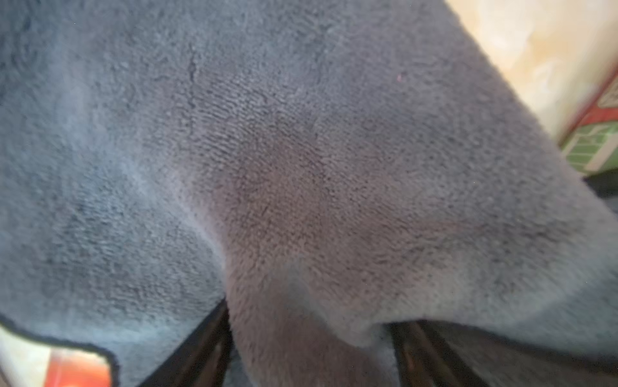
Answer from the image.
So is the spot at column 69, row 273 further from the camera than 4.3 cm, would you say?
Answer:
Yes.
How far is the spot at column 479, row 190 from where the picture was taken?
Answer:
8 cm.
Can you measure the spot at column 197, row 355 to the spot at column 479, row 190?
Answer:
11 cm.
